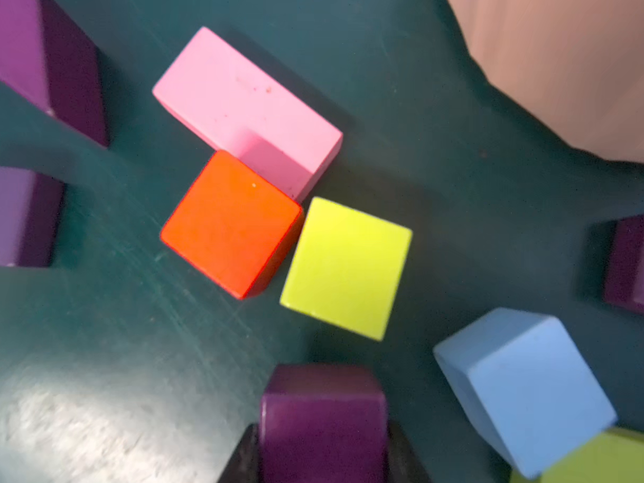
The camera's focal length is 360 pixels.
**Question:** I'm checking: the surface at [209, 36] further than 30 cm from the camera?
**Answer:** No.

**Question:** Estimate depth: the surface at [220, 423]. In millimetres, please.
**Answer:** I'd say 120 mm.

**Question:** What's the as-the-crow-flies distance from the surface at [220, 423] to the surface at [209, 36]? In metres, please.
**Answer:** Best guess: 0.122 m.

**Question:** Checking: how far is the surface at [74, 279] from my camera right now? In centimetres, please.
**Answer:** 12.4 cm.

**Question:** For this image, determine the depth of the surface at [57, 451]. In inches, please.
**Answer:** 4.6 in or so.

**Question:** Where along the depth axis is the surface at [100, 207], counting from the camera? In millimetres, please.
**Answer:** Approximately 127 mm.

